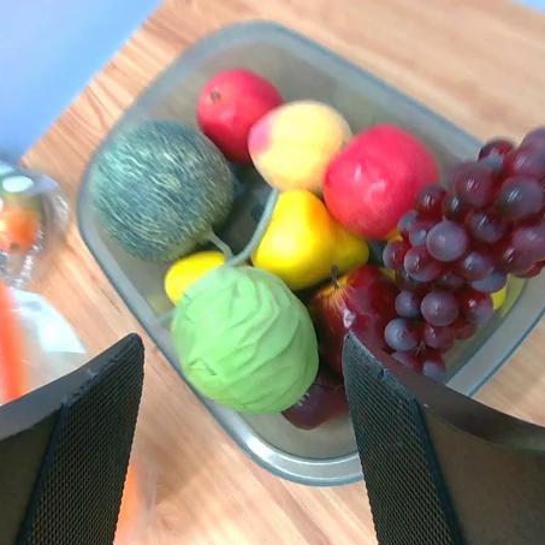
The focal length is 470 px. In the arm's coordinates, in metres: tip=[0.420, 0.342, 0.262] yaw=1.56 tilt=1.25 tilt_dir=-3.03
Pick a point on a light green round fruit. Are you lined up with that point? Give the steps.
Light green round fruit: pixel (242, 337)
Going straight down, the gripper lands at: (355, 414)
Offset right in the picture ≈ -0.038 m
Offset up in the picture ≈ 0.031 m
Picture right, in the arm's axes = (cos(yaw), sin(yaw)) = (cos(1.56), sin(1.56)) = (0.011, 1.000)
Picture up, in the arm's axes = (-sin(yaw), cos(yaw)) = (-1.000, 0.011)
Move = offset right × picture right + offset up × picture up = -0.038 × (0.011, 1.000) + 0.031 × (-1.000, 0.011) = (-0.031, -0.038) m
Goal = tip + move = (0.420, 0.342) + (-0.031, -0.038) = (0.389, 0.304) m
Distance to move = √((-0.031)² + (-0.038)²) = 0.049 m
Lined up (within 0.02 m)? 0.049 ≥ 0.02, so no
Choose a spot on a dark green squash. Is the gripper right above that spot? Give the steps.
Dark green squash: pixel (160, 188)
Going straight down, the gripper lands at: (355, 414)
Offset right in the picture ≈ -0.114 m
Offset up in the picture ≈ 0.157 m
Picture right, in the arm's axes = (cos(yaw), sin(yaw)) = (cos(1.56), sin(1.56)) = (0.011, 1.000)
Picture up, in the arm's axes = (-sin(yaw), cos(yaw)) = (-1.000, 0.011)
Move = offset right × picture right + offset up × picture up = -0.114 × (0.011, 1.000) + 0.157 × (-1.000, 0.011) = (-0.158, -0.112) m
Goal = tip + move = (0.420, 0.342) + (-0.158, -0.112) = (0.262, 0.230) m
Distance to move = √((-0.158)² + (-0.112)²) = 0.194 m
Lined up (within 0.02 m)? 0.194 ≥ 0.02, so no
